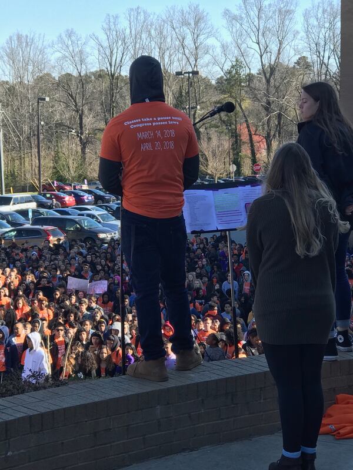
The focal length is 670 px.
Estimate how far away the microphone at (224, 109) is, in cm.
500.4
